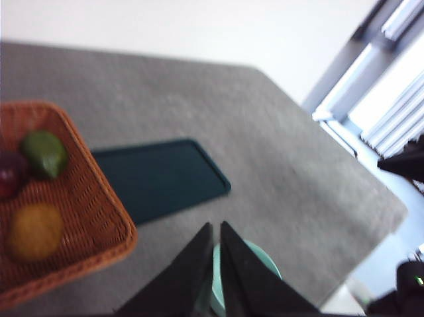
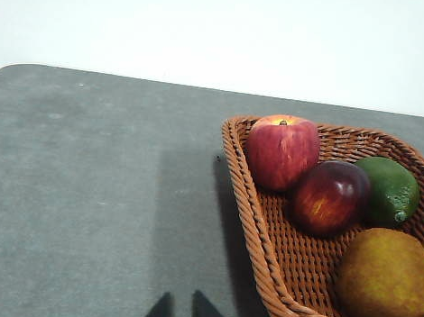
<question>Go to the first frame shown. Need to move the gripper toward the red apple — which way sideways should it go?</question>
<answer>Left.</answer>
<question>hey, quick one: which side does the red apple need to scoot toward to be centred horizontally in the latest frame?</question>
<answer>Left.</answer>
